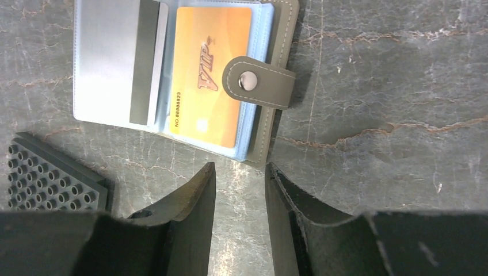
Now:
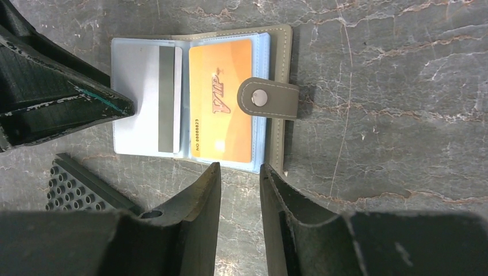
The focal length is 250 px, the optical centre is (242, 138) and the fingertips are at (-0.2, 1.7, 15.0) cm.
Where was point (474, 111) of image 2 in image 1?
[458, 23]
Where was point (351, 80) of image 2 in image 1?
[323, 6]
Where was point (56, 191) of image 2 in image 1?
[17, 172]
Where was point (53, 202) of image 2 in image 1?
[16, 184]
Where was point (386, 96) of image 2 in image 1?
[361, 20]
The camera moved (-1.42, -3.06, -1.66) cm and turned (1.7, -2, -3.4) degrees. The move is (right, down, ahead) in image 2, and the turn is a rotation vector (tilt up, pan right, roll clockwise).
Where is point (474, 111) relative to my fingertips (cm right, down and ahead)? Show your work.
Match in image 1: (458, 23)
Lens distortion: small
Corrected for the turn = (458, 23) rotated by (-1.7, 2, 3.4) degrees = (477, 42)
Shift in y = 42 - 111 = -69 px
Pixels from centre = 42 - 138 = -96 px
Depth = (focal length * move down - pixels from centre * move ahead) / shift = (250 * (-3.06) - (-96) * (-1.66)) / (-69) = (-765 - 159.36) / (-69) = -924.36 / (-69) = 13.4 cm
Right of the camera ~ 12.6 cm
Down from the camera ~ -1.5 cm
Offset = (right, down, depth) - fingertips = (12.6, -1.5, 13.4) - (-0.2, 1.7, 15.0) = (12.8, -3.2, -1.6) cm
Between the fingers? no
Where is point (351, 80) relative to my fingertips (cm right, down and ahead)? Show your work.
Match in image 1: (323, 6)
Lens distortion: small
Corrected for the turn = (323, 6) rotated by (-1.7, 2, 3.4) degrees = (339, 19)
Shift in y = 19 - 80 = -61 px
Pixels from centre = 19 - 138 = -119 px
Depth = (focal length * move down - pixels from centre * move ahead) / shift = (250 * (-3.06) - (-119) * (-1.66)) / (-61) = (-765 - 197.54) / (-61) = -962.54 / (-61) = 15.8 cm
Right of the camera = (x - centre x) * depth / focal length = (351 - 242) * 15.8 / 250 = 6.9 cm
Down from the camera = (y - centre y) * depth / focal length = (80 - 138) * 15.8 / 250 = -3.7 cm
Offset = (right, down, depth) - fingertips = (6.9, -3.7, 15.8) - (-0.2, 1.7, 15.0) = (7.1, -5.4, 0.8) cm
Between the fingers? no
